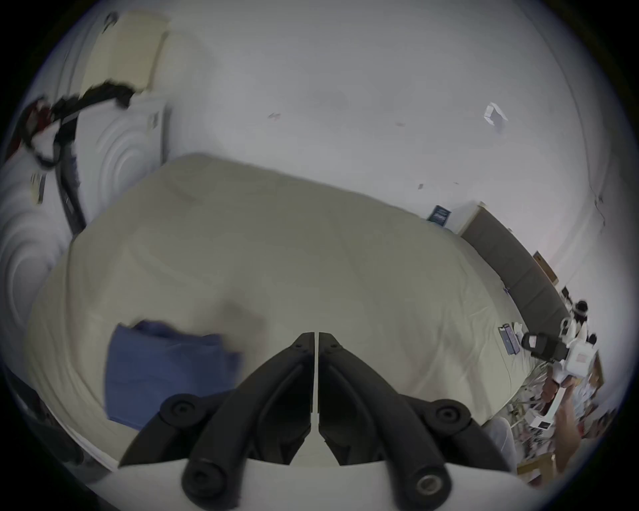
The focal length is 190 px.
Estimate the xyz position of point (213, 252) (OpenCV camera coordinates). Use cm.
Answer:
(-23.5, -0.9, 37.3)

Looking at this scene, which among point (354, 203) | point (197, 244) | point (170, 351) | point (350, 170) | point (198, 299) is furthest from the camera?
point (350, 170)

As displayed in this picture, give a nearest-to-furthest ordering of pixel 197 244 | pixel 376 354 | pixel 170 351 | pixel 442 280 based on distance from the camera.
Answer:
pixel 170 351
pixel 376 354
pixel 197 244
pixel 442 280

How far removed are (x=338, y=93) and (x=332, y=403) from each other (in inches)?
42.67

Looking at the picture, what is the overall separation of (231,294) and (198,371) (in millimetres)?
153

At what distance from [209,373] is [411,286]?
546 mm

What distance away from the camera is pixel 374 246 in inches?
24.32

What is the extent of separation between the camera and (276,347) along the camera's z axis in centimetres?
28.4

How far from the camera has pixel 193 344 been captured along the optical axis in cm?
23.0

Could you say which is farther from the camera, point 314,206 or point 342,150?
point 342,150

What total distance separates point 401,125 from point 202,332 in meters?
1.196

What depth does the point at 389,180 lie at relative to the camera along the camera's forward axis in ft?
3.415

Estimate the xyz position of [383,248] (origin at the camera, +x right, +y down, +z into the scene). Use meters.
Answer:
(0.221, -0.029, 0.633)

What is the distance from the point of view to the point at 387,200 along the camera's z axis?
1131 mm

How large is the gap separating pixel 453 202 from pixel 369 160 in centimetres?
76.0

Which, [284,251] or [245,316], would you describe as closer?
[245,316]

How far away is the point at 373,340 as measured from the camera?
1.160ft

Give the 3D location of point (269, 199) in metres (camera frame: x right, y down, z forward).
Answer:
(-0.173, -0.195, 0.613)

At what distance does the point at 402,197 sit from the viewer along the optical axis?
1.119 m

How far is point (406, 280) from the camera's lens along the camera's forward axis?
54.2 centimetres

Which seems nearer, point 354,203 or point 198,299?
point 198,299

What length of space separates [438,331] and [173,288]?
0.629 metres

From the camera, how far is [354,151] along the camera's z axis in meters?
0.921
